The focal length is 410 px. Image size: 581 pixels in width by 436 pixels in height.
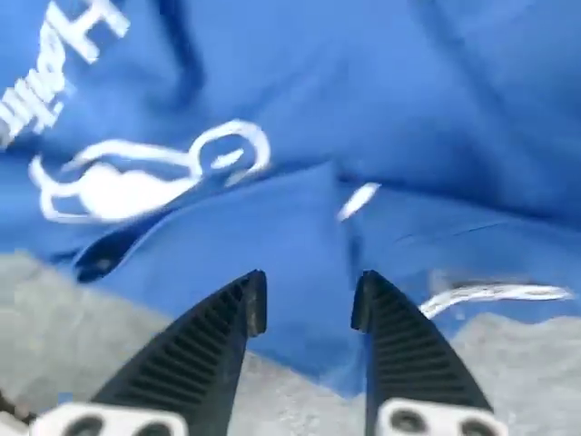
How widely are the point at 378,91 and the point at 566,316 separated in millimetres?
147

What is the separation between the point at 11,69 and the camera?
15.7cm

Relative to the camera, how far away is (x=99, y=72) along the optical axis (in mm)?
157

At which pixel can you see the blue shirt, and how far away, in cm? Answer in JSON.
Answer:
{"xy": [363, 109], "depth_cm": 16.0}

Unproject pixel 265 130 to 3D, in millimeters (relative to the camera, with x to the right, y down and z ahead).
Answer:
(-14, -36, 165)

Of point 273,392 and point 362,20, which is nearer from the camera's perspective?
point 362,20

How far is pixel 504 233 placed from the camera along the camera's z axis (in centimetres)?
18.2

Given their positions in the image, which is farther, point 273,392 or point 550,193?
point 273,392

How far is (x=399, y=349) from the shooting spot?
0.096m

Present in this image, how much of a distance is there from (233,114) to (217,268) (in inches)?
2.90

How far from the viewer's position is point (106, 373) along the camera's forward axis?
228mm

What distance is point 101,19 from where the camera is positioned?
0.148 metres

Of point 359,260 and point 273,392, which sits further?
point 273,392

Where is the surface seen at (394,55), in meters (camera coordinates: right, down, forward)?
(0.035, -0.060, 0.152)

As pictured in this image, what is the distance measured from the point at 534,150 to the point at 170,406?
16.1cm

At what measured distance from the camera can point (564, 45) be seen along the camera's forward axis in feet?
0.487

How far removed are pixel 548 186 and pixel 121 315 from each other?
0.681ft

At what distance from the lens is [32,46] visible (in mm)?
153
